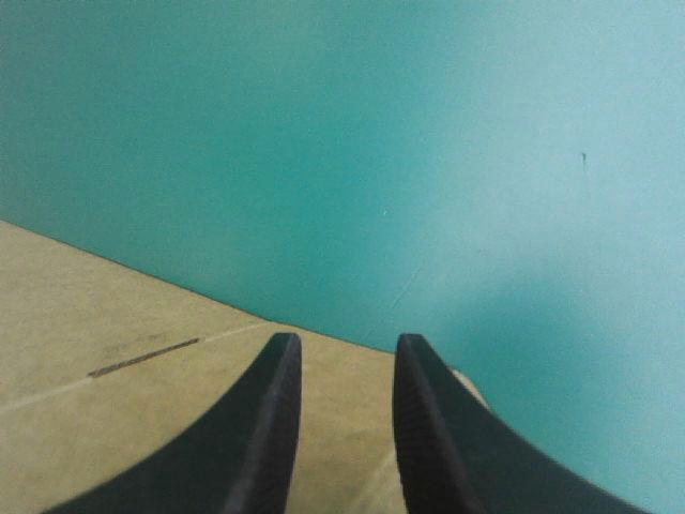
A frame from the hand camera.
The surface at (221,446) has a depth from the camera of 7.4 cm.
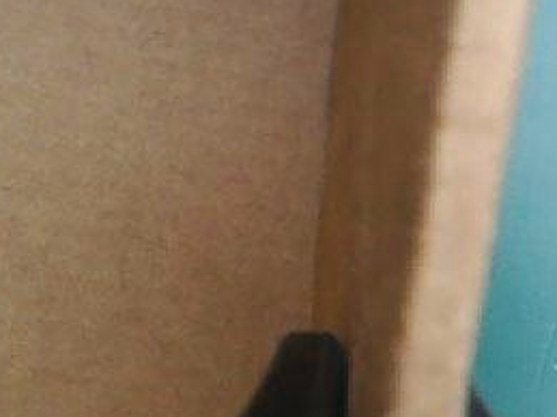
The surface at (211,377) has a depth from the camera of 17.9 cm.
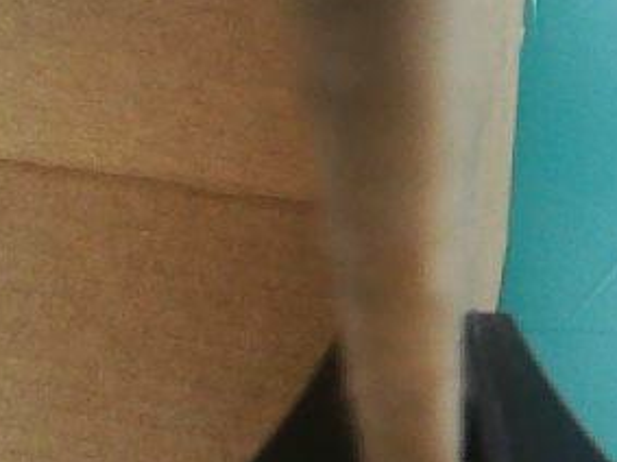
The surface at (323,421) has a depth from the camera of 9.5 cm.
